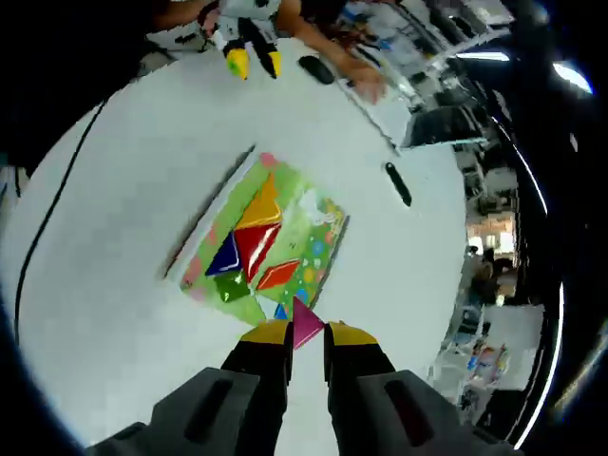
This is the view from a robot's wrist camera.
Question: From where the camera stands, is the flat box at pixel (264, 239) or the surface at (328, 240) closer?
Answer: flat box at pixel (264, 239)

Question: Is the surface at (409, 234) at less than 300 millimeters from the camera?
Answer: No

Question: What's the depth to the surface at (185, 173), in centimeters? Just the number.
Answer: 21

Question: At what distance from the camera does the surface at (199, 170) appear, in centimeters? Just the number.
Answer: 22

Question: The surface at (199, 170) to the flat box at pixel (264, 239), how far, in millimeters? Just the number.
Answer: 121

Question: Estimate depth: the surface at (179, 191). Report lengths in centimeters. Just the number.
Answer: 20

